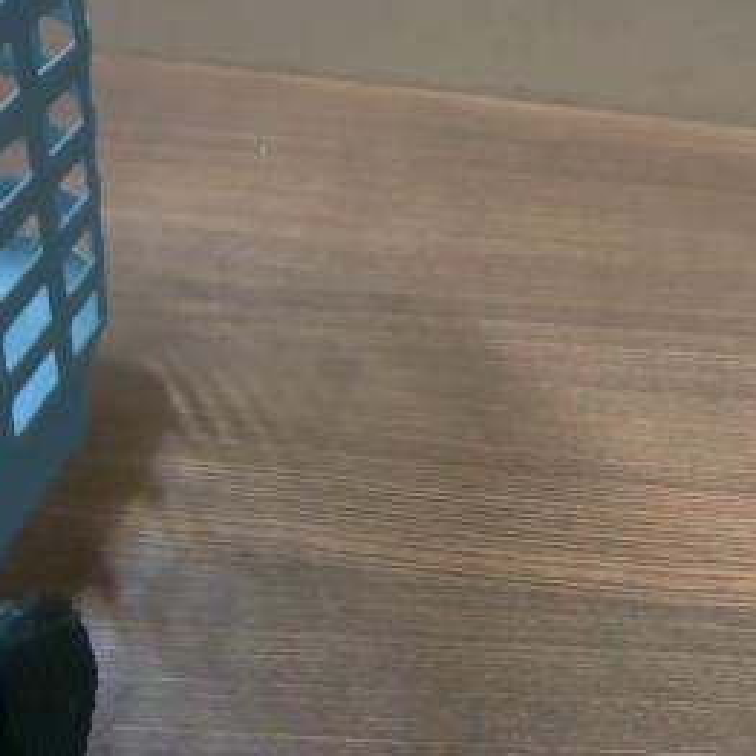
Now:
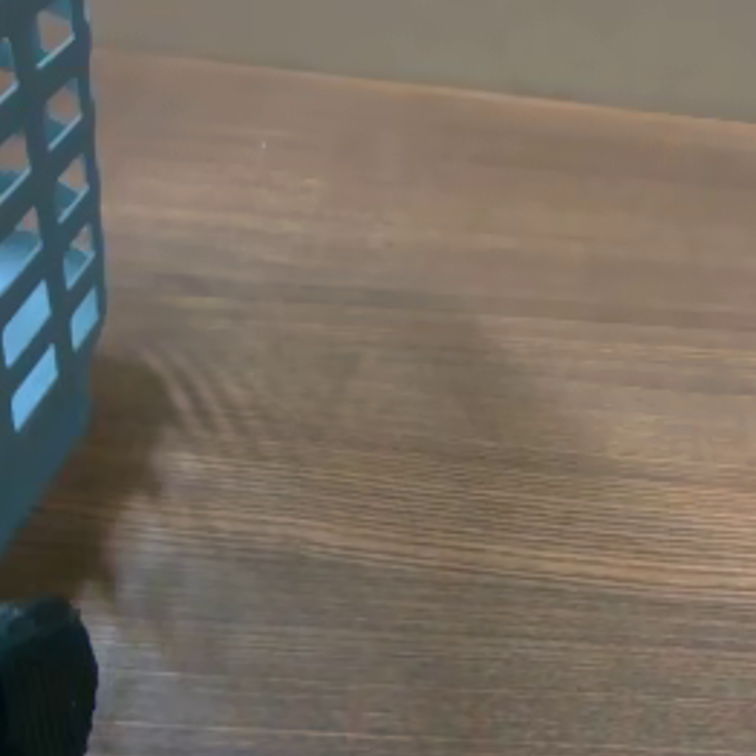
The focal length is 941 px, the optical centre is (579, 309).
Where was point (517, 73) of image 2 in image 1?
[517, 78]
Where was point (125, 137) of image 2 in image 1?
[125, 142]
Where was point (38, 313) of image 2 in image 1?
[39, 318]
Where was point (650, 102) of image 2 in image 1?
[649, 106]
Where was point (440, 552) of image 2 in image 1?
[439, 557]
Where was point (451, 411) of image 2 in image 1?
[450, 415]
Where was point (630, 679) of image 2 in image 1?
[629, 683]
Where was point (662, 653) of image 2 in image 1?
[661, 657]
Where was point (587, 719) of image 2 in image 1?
[586, 724]
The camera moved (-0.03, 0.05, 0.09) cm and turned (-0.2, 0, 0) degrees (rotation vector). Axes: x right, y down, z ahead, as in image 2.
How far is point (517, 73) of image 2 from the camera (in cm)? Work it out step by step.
Match in image 1: (517, 78)
Lens distortion: small
Without the rotation = (517, 78) rotated by (0.2, 0, 0) degrees = (517, 75)
Disparity in y = 75 - 73 = 2 px, too small to triangulate
Depth: about 59.7 cm
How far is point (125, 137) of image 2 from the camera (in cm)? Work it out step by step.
Match in image 1: (125, 142)
Lens distortion: small
Without the rotation = (125, 142) rotated by (0.2, 0, 0) degrees = (125, 139)
Disparity in y = 139 - 137 = 2 px, too small to triangulate
Depth: about 49.6 cm
